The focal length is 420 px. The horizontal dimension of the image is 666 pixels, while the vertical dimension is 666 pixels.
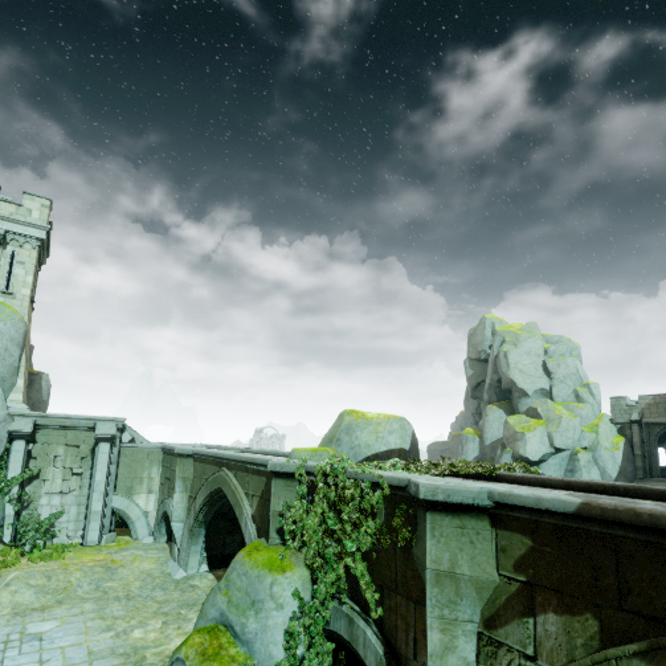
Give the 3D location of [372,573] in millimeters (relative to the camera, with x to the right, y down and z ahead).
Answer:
(717, 4442, 7440)

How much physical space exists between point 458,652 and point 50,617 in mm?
12579

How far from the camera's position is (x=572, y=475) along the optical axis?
35.0m

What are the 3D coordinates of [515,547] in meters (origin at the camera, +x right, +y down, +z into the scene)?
(2.37, 2.82, 5.42)

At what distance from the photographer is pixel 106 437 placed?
19.9 meters

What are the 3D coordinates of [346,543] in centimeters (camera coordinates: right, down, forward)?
(24, 408, 783)

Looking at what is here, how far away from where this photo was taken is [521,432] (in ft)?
118

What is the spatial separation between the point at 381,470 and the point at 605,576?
4.21m

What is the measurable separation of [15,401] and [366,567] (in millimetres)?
19218

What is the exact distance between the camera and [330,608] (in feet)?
26.2

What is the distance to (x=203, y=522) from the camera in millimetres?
15788

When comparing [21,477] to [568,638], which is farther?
[21,477]

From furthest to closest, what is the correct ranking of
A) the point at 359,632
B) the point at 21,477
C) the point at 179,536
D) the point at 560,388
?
1. the point at 560,388
2. the point at 21,477
3. the point at 179,536
4. the point at 359,632

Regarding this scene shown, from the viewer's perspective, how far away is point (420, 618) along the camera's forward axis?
640 cm

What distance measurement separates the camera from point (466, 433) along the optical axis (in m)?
44.0

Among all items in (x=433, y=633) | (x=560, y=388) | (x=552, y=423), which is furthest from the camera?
(x=560, y=388)

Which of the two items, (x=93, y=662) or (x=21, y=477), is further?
(x=21, y=477)

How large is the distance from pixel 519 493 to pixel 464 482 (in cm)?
106

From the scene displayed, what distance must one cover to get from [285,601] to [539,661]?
492 cm

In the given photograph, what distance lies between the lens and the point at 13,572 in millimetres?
13866

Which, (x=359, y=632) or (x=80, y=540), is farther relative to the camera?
(x=80, y=540)

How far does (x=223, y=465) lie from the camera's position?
14.4 m

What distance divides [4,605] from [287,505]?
1051cm
